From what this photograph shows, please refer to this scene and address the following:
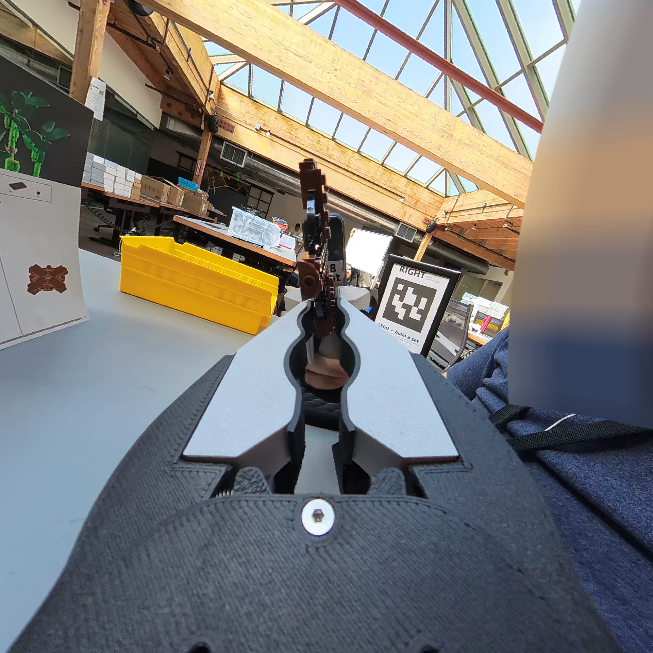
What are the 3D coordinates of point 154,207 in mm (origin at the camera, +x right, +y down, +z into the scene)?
(-2214, -1532, 3521)

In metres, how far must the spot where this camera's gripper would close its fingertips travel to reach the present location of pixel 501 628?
0.130

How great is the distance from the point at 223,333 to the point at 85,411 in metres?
0.286

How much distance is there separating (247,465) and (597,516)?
24.4 centimetres

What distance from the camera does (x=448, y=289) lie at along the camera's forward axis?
85.1 cm

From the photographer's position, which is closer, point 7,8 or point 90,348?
point 90,348

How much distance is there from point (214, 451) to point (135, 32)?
771.1 cm

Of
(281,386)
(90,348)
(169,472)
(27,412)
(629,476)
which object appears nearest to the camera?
(169,472)

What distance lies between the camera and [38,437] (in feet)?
0.700

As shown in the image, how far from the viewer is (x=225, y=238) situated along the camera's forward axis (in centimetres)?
162.1

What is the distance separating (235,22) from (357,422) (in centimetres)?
506.1

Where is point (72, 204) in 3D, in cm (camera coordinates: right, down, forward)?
(-31.8, -15.3, 34.3)

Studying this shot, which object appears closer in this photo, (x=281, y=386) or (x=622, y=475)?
(x=281, y=386)

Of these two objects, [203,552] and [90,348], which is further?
[90,348]

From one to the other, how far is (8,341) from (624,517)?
1.743 ft

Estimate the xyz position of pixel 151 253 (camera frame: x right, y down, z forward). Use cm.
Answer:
(-31.5, -13.2, 49.5)

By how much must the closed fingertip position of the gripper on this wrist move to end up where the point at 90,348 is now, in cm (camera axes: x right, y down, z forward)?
(-28.7, 4.1, 18.0)

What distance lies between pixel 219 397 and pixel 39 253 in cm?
39.6

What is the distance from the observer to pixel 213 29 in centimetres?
331.4

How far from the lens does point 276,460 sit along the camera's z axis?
0.234ft

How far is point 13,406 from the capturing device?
228mm

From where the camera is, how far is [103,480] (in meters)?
0.201

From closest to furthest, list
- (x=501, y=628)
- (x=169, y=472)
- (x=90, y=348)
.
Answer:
(x=501, y=628)
(x=169, y=472)
(x=90, y=348)

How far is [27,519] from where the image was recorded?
0.165 metres

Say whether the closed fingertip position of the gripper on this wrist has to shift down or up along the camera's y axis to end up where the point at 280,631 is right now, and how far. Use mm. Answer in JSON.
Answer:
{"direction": "down", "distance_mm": 57}

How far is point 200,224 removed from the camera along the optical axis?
1.636m

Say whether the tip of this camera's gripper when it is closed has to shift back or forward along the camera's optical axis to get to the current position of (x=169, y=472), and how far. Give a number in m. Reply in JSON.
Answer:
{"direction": "back", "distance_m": 0.092}
